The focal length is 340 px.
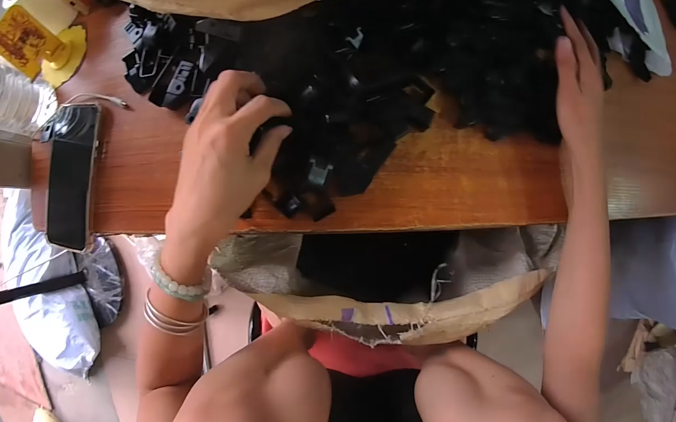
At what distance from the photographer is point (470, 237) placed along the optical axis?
1.380 ft

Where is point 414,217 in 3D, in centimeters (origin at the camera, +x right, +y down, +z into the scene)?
(6.9, 0.6, 30.3)

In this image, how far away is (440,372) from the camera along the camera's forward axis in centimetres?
27.6

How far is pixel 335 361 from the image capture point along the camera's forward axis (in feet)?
1.599

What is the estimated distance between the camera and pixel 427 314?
0.310 metres

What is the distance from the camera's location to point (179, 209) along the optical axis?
225 mm

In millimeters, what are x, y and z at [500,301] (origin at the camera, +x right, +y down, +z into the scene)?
(161, 91, 302)

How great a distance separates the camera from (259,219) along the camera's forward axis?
301 mm

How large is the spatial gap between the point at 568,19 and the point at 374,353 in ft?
1.698

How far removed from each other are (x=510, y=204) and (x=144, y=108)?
1.272ft

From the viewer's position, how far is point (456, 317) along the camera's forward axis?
30.2 centimetres

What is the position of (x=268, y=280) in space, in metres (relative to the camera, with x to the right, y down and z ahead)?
(-0.072, 0.072, 0.342)

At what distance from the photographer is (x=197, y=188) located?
0.706 feet

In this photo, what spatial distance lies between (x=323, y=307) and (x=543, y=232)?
11.00 inches

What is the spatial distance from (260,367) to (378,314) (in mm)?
124

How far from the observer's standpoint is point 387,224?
30.3cm
